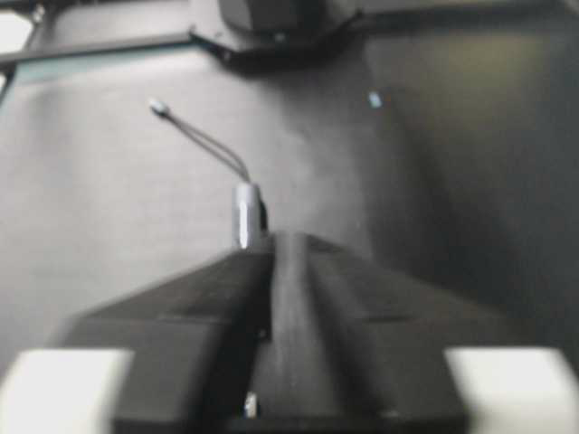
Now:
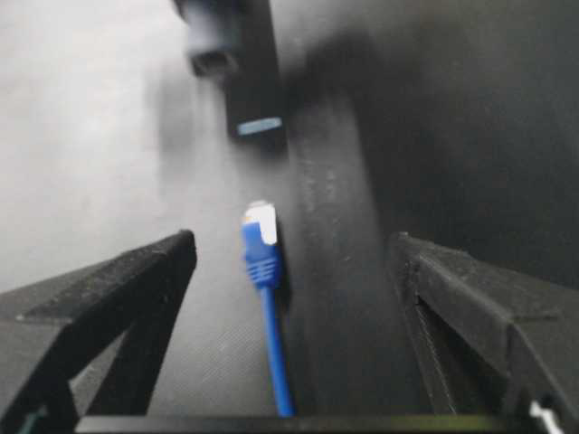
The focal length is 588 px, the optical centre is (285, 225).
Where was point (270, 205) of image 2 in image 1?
[256, 393]
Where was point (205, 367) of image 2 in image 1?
out of view
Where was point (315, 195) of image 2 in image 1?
[285, 389]
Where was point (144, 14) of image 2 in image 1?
[185, 239]
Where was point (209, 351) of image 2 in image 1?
out of view
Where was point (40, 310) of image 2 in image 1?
on the gripper
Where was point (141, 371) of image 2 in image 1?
on the gripper
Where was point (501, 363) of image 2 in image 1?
on the gripper
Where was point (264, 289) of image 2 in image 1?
out of view
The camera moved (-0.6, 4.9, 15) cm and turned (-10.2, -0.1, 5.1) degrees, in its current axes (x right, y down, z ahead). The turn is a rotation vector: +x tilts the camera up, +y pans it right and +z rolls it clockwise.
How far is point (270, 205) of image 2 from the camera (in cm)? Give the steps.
Match in image 1: (256, 393)
Lens distortion: small
With the camera's turn undone = (256, 393) rotated by (10.2, 0.1, -5.1) degrees = (268, 286)
Disparity in y = 286 - 205 = 81 px
Pixels from centre = 286 - 225 = 61 px
Depth = (focal length · move down - pixels from centre · move ahead) / disparity = (588 · 4.9 - 61 · 15) / 81 = (2881.2 - 915) / 81 = 1966.2 / 81 = 24.3 cm
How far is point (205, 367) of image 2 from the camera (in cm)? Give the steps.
Match in image 1: out of view, so can't triangulate
Estimated depth ≈ 20.7 cm
